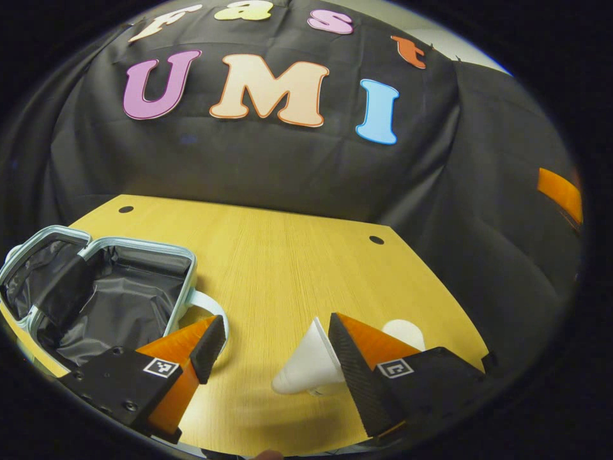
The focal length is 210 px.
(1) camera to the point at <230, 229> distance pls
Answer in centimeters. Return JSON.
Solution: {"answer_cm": 51.8}
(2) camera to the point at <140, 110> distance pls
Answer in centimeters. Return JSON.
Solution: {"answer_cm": 38.5}
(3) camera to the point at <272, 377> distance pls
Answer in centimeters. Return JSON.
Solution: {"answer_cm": 19.3}
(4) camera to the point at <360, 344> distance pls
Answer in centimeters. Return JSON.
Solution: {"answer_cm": 9.5}
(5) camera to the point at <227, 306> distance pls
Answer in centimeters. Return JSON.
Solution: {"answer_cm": 28.8}
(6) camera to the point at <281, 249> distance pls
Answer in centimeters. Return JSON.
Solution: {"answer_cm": 48.0}
